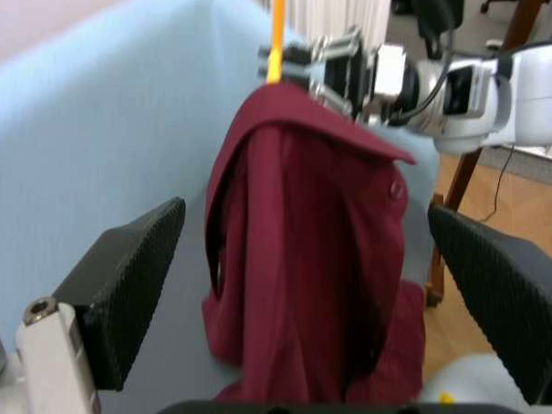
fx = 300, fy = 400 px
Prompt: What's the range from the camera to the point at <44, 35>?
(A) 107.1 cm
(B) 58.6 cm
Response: B

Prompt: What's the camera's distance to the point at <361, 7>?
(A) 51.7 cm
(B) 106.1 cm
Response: B

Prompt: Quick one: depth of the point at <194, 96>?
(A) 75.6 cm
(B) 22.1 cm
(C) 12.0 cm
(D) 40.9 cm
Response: A

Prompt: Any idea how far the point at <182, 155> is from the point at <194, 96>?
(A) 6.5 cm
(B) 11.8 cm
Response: B

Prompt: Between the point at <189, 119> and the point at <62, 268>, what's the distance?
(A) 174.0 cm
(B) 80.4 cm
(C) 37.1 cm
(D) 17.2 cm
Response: C

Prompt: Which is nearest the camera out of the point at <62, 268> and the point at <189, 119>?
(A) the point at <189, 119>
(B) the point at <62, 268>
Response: B

